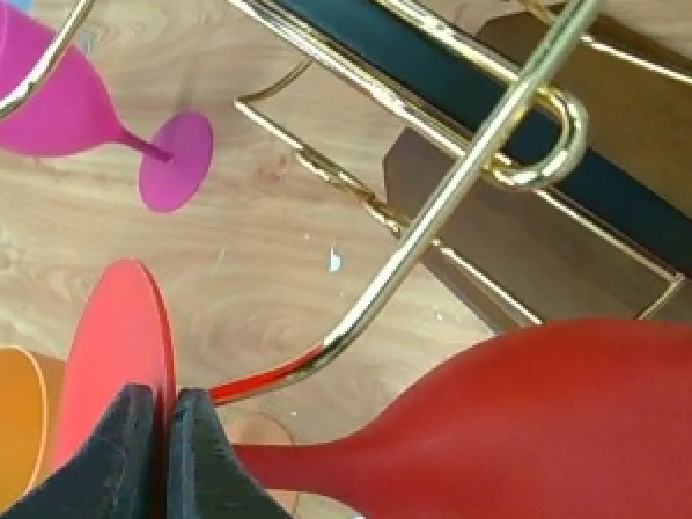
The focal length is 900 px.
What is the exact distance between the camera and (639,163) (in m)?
0.400

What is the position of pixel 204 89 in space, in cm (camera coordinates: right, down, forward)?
(-9.9, -11.9, 62.7)

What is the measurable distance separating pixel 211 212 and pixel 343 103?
0.114 meters

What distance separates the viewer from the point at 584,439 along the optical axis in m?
0.172

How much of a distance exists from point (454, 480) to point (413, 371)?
28.5 cm

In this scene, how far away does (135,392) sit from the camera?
0.137 m

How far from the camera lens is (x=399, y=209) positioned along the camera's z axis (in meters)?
0.469

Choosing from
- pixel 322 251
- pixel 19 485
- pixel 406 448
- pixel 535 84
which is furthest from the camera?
pixel 322 251

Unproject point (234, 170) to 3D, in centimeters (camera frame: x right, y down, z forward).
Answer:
(-7.3, -5.7, 58.2)

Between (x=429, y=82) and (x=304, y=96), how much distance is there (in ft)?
1.242

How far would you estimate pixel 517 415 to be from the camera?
0.174m

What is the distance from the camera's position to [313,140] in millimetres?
545

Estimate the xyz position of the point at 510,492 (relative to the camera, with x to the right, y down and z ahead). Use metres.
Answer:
(0.030, 0.043, 0.169)

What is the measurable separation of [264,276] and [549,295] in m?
0.190

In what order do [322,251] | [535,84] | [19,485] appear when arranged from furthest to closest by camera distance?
[322,251] > [19,485] > [535,84]

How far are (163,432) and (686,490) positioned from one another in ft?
0.327

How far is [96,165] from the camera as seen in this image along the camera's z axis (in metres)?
0.687

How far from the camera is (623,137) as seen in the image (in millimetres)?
409

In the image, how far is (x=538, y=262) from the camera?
0.410m

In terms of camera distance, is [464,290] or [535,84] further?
[464,290]

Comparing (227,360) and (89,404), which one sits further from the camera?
(227,360)

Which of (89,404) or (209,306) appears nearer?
(89,404)
